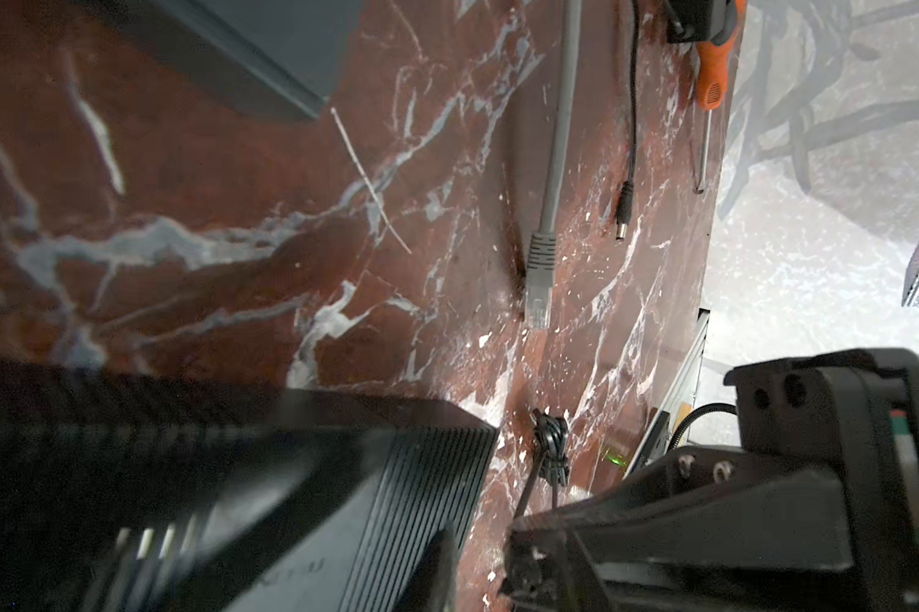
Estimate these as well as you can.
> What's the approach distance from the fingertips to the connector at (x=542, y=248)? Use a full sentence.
For the fingertips to be even with the connector at (x=542, y=248), the arm must advance 10.8 cm.
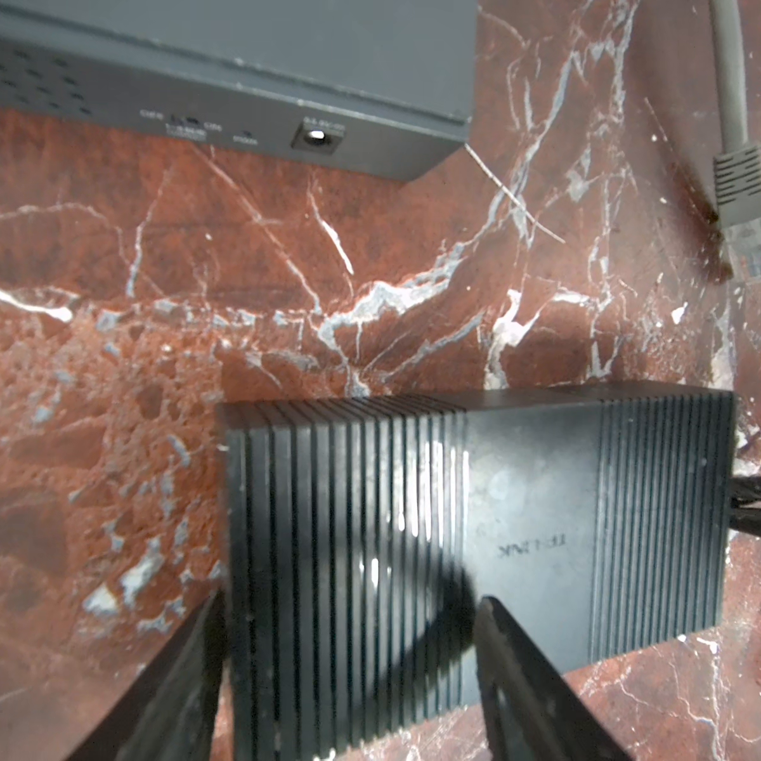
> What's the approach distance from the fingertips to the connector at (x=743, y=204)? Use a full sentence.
For the fingertips to be even with the connector at (x=743, y=204), the arm must advance 8.6 cm.
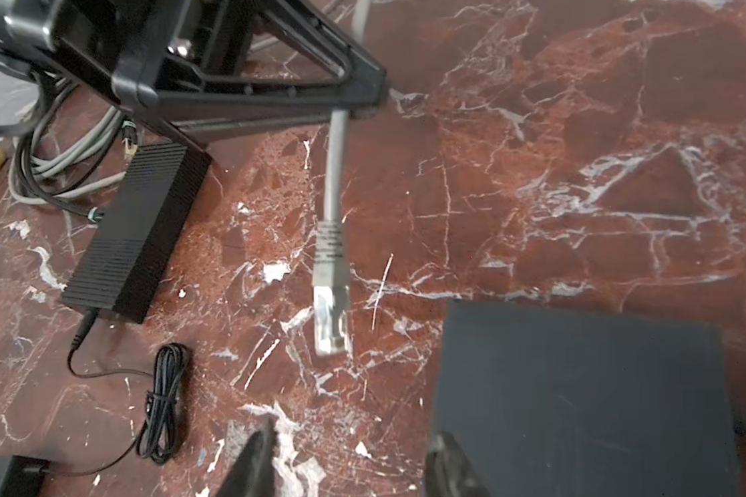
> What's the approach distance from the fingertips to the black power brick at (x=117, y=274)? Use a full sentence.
For the fingertips to be even with the black power brick at (x=117, y=274), the arm must advance 20.7 cm.
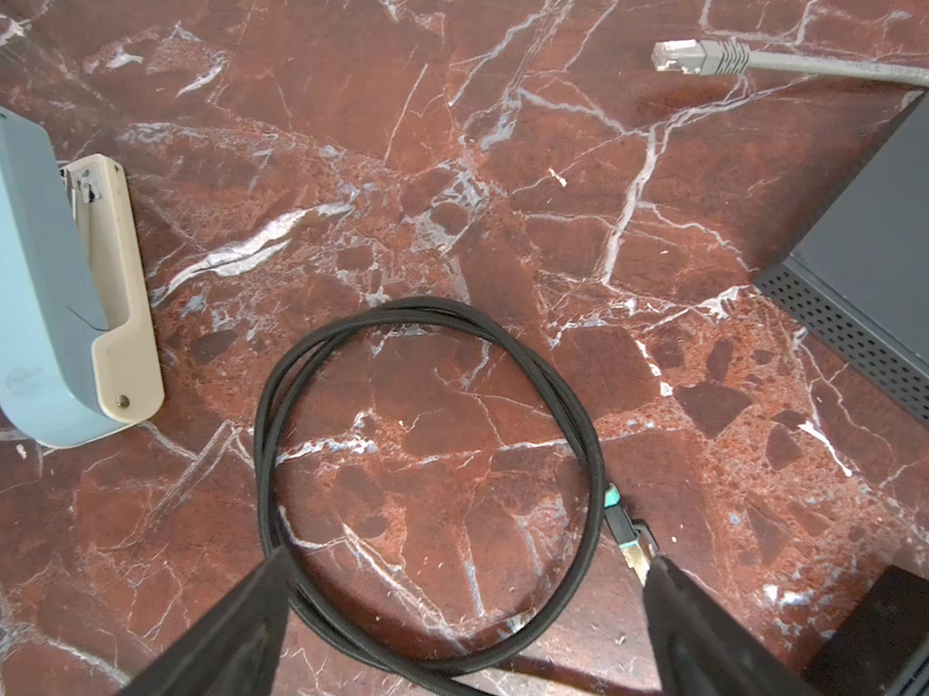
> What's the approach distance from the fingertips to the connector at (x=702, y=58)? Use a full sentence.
For the fingertips to be even with the connector at (x=702, y=58), the arm must advance 16.8 cm.
